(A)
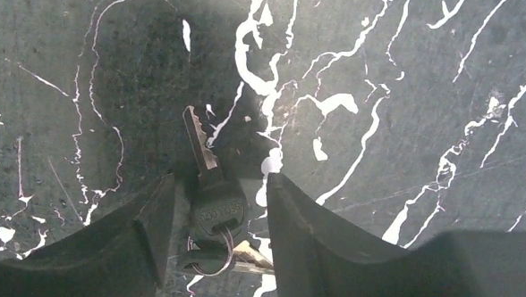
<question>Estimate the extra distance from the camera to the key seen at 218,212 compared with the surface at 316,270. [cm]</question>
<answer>7.7 centimeters</answer>
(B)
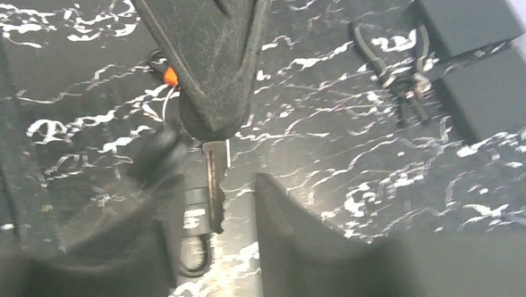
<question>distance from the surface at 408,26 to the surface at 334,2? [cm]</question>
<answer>11.9 centimeters</answer>
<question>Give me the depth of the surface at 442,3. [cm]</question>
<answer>58.7 centimeters</answer>
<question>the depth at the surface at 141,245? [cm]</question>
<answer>7.8 centimeters</answer>
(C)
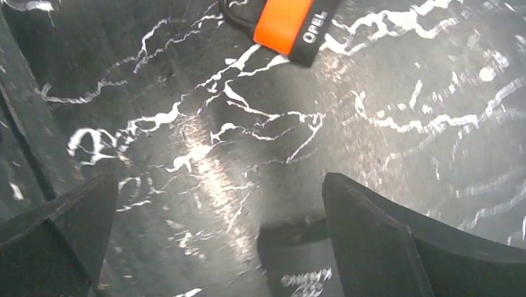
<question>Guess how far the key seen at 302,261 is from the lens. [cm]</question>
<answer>25.5 centimeters</answer>
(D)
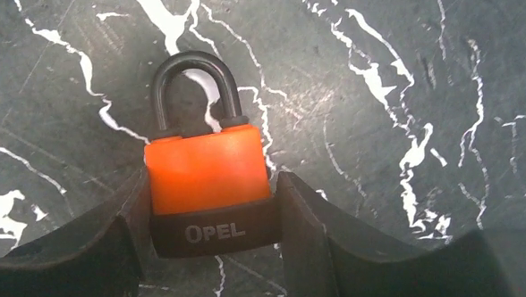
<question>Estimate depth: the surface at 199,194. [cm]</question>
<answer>13.2 centimeters</answer>
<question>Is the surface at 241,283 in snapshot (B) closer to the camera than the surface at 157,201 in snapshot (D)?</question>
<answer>no</answer>
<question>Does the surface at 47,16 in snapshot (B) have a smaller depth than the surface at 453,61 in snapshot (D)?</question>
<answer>no</answer>
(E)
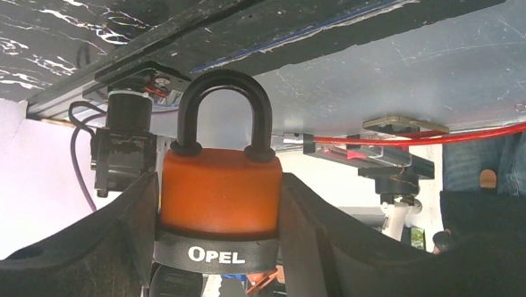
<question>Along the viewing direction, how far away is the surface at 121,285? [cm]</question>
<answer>8.6 centimeters</answer>
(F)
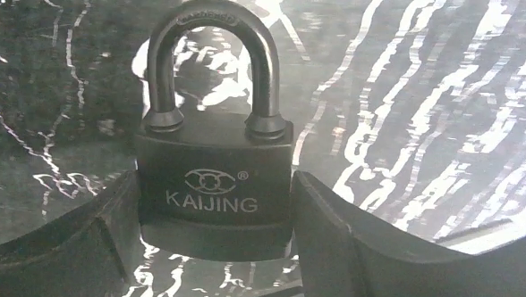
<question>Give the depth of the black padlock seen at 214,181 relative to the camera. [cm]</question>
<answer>12.7 centimeters</answer>
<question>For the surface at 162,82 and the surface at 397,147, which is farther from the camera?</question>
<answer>the surface at 397,147</answer>
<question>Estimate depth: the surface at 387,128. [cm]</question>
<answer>25.7 centimeters</answer>
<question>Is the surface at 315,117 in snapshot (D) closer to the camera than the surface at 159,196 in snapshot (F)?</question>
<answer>no</answer>
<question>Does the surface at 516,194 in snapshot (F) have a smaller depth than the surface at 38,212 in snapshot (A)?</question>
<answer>no</answer>
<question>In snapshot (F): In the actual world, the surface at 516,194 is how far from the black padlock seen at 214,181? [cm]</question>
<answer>48.0 centimeters</answer>
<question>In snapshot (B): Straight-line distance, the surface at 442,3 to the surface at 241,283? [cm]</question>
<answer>49.1 centimeters</answer>
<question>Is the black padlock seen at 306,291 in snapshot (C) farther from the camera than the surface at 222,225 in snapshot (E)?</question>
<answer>yes</answer>
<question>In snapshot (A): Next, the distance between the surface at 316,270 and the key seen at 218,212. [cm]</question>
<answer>8.1 centimeters</answer>
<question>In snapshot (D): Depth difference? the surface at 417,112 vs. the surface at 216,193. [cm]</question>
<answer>4.5 centimeters</answer>
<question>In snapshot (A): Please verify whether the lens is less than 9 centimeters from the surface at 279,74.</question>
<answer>no</answer>
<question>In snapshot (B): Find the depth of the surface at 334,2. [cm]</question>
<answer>55.7 centimeters</answer>
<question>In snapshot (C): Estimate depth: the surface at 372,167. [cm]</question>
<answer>27.1 centimeters</answer>
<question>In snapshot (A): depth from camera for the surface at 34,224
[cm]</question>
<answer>14.7 centimeters</answer>
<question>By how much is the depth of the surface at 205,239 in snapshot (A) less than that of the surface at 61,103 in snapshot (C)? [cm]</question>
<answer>10.9 centimeters</answer>
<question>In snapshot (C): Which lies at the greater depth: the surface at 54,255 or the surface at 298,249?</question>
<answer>the surface at 298,249</answer>
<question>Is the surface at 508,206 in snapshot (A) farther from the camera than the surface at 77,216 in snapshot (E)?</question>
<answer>no</answer>
